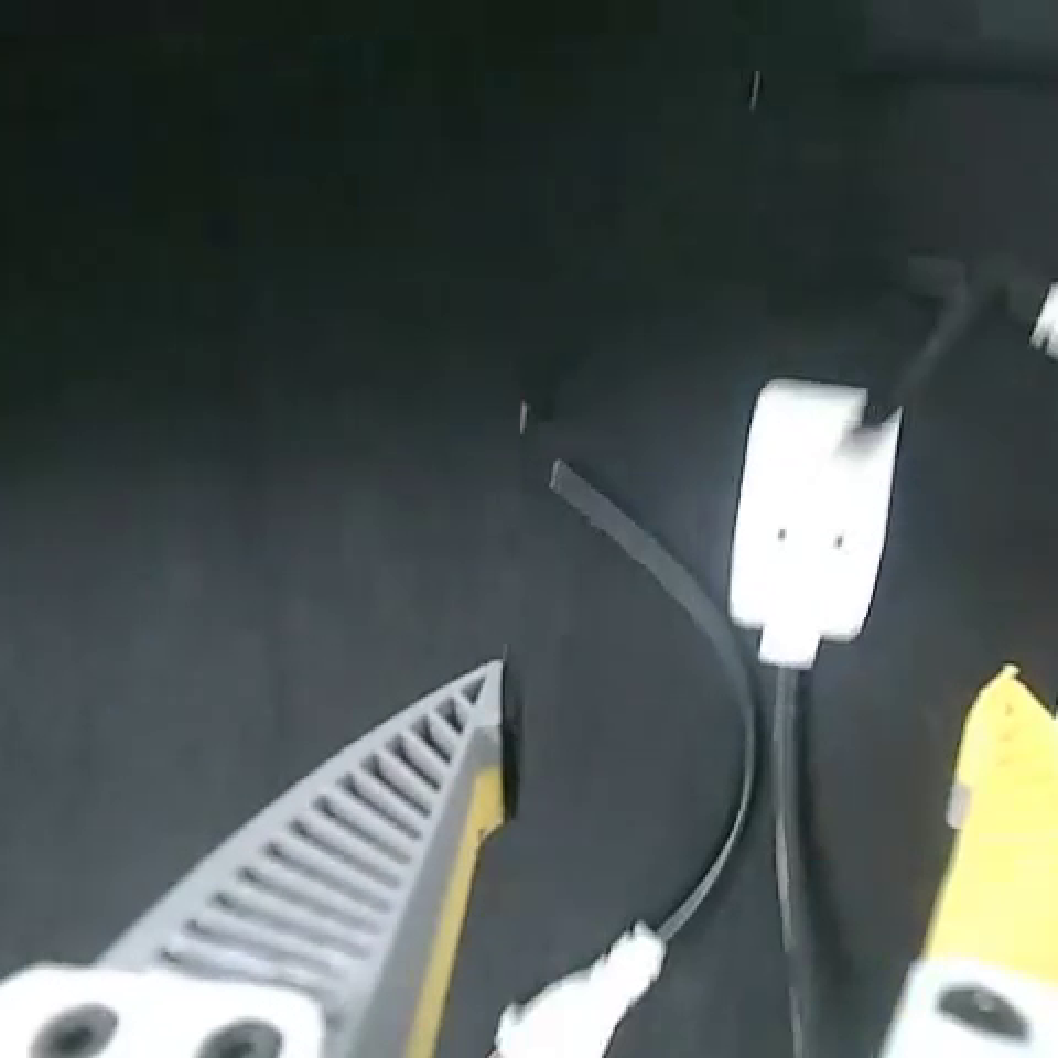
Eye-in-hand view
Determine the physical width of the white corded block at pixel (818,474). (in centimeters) About 3.1cm.
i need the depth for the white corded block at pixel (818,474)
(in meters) About 0.208m.
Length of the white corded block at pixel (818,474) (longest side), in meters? About 0.061m.
